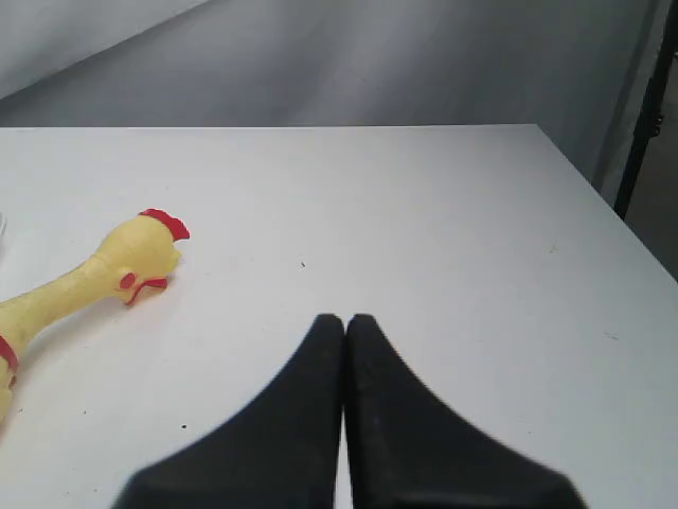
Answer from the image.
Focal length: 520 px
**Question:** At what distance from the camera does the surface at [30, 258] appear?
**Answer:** 0.43 m

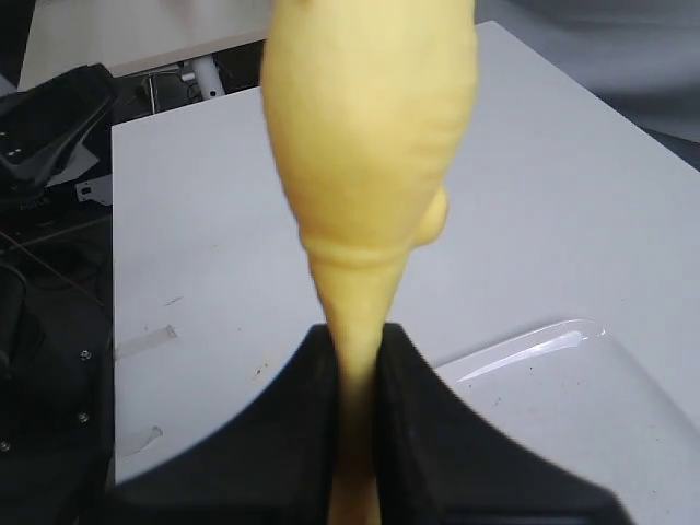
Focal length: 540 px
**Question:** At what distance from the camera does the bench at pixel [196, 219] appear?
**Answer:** 0.69 m

